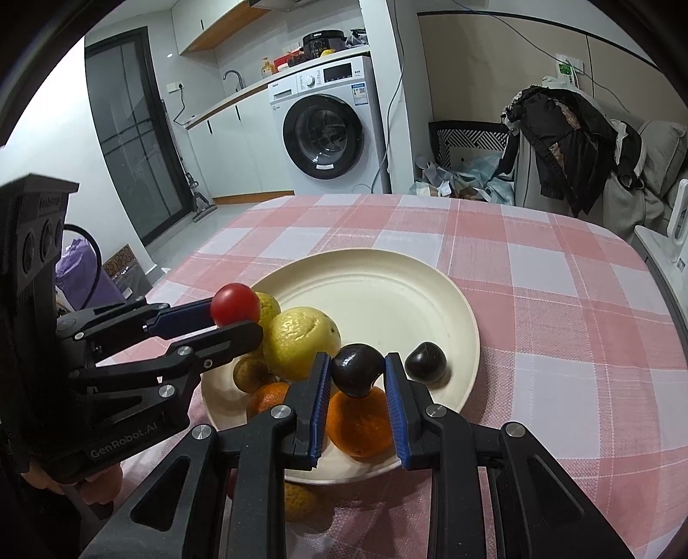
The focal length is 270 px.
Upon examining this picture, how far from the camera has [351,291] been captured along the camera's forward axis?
0.758ft

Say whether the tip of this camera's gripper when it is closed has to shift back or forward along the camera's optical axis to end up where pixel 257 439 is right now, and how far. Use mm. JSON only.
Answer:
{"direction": "back", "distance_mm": 64}

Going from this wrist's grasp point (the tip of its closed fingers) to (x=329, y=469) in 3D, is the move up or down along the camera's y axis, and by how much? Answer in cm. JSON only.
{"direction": "down", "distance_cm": 5.6}

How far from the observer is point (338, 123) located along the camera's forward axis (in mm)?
1226

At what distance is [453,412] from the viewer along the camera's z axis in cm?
7.8

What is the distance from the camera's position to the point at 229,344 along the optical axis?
0.125 m

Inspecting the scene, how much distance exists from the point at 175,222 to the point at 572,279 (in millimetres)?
2601

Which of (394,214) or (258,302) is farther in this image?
(394,214)

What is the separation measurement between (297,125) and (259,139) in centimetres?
46.8

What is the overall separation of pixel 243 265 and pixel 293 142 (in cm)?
121.9

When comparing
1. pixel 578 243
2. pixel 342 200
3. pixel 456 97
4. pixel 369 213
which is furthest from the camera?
pixel 456 97

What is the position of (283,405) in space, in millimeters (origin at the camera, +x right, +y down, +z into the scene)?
(-25, 36, 81)

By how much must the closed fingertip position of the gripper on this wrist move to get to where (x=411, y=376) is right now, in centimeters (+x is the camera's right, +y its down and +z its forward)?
(3.3, 1.2, 2.6)

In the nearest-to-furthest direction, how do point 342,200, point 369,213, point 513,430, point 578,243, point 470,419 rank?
point 513,430 → point 470,419 → point 578,243 → point 369,213 → point 342,200

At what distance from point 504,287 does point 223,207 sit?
2.449 metres

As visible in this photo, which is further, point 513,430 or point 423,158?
point 423,158

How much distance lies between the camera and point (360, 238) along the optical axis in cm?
31.2

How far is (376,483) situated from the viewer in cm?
12.1

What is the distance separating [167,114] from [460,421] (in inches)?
103.34

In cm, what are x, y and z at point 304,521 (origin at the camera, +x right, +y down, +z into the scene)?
(-2.7, 11.4, 9.7)

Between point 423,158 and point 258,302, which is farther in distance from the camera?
point 423,158

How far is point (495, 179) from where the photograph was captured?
1244 mm

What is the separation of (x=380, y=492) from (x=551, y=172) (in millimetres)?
917

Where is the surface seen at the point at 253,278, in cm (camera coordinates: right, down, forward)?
(-12.0, -2.3, 29.0)

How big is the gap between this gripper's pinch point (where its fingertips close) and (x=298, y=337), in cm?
4.1

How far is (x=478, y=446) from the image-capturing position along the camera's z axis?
0.064 meters

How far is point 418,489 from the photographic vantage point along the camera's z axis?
11.4 centimetres
